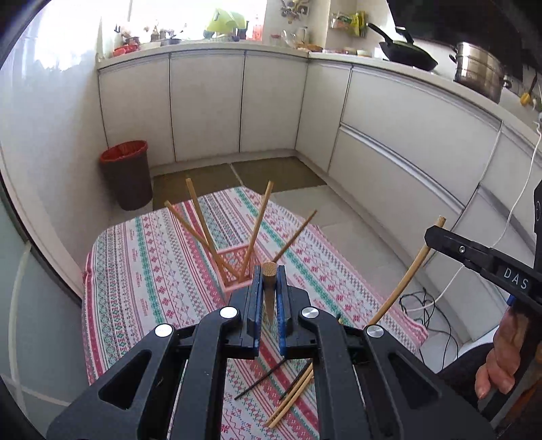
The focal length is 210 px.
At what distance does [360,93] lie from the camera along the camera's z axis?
0.763 meters

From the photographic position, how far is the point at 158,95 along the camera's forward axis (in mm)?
818

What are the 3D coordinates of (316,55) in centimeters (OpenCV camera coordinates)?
(26.0, -94.2, 88.8)

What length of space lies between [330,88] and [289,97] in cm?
29.6

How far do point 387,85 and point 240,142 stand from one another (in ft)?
2.965

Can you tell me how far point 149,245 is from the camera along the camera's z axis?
1.443 ft

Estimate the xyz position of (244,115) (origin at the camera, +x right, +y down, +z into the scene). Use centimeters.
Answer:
(-15.6, -61.8, 110.8)

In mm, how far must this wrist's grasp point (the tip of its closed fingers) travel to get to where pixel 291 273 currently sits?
315

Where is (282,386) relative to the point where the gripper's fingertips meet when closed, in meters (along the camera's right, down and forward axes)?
(0.018, 0.229, 0.126)

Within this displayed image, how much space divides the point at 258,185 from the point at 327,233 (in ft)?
1.577

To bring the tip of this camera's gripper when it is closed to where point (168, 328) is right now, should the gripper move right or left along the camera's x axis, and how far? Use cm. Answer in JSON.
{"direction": "left", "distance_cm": 4.0}

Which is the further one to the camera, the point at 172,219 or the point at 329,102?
the point at 329,102

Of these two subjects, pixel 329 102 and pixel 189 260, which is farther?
pixel 329 102

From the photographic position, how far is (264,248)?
47.8cm

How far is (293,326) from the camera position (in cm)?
7.7

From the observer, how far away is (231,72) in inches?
35.43

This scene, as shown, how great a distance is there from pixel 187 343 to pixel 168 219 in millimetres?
498

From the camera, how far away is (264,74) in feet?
3.199

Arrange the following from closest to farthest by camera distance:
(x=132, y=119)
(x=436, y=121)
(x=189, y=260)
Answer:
(x=189, y=260) → (x=436, y=121) → (x=132, y=119)

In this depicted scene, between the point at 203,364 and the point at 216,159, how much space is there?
1.316m

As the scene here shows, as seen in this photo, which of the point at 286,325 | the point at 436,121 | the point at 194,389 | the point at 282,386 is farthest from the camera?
the point at 436,121

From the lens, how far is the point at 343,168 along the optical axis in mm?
1025

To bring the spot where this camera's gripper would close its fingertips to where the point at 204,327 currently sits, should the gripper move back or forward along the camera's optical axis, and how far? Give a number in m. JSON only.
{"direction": "back", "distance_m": 0.061}

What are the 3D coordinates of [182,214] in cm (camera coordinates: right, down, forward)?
(-23.4, -1.7, 51.9)

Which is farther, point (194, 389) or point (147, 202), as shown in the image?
point (147, 202)

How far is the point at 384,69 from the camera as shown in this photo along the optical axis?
583 mm

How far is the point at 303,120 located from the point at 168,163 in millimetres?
886
